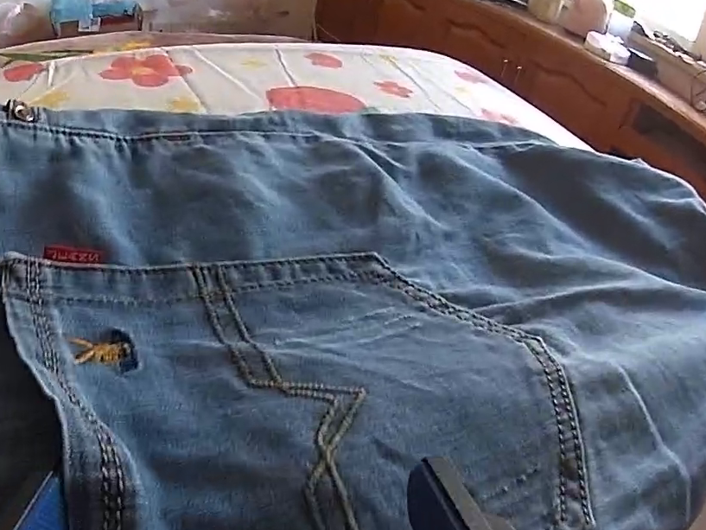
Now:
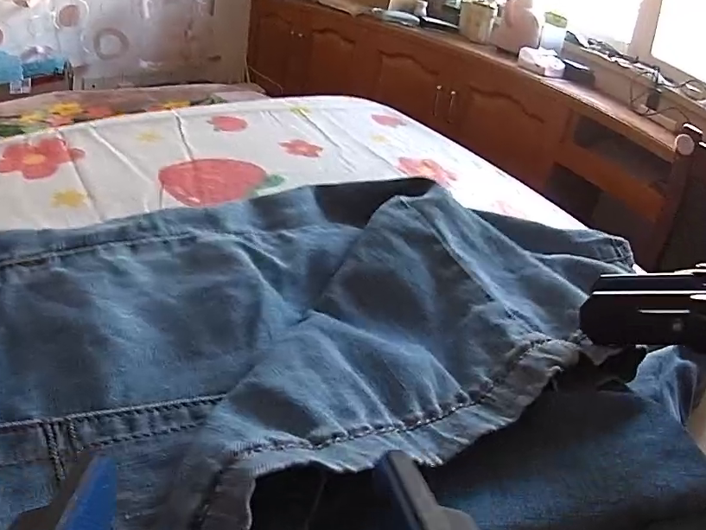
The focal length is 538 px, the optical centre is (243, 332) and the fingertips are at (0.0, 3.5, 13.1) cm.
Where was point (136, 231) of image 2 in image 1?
[268, 124]
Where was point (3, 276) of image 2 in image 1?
[150, 146]
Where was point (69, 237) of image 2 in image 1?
[209, 120]
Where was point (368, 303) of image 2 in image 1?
[483, 202]
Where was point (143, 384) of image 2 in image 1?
[281, 244]
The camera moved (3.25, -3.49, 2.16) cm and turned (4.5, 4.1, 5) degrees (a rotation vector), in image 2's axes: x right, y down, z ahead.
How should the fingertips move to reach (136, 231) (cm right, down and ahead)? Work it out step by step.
Match in image 1: (268, 124)
Lens distortion: small
Corrected for the turn = (268, 124) rotated by (-4.5, -4.1, -5) degrees = (213, 171)
Disparity in x = 213 − 136 = 77 px
Pixels from centre = 213 − 243 = -30 px
Depth = (focal length × move right − pixels from centre × move ahead) ÷ disparity = (538 × 3.25 − (-30) × 2.16) ÷ 77 = (1748.5 − (-64.8)) ÷ 77 = 1813.3 ÷ 77 = 23.5 cm
Right of the camera ≈ -4.8 cm
Down from the camera ≈ -4.5 cm
From the fingertips = (right, down, depth) − fingertips = (-4.8, -4.5, 23.5) − (0.0, 3.5, 13.1) = (-4.8, -8.0, 10.4) cm
Between the fingers? no
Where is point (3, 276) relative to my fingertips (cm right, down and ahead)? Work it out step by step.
Match in image 1: (150, 146)
Lens distortion: too large to triangulate
Estimated depth ≈ 19.5 cm
Right of the camera ≈ -9.4 cm
Down from the camera ≈ -2.2 cm
From the fingertips = (right, down, depth) − fingertips = (-9.4, -2.2, 19.5) − (0.0, 3.5, 13.1) = (-9.4, -5.7, 6.4) cm
Between the fingers? no
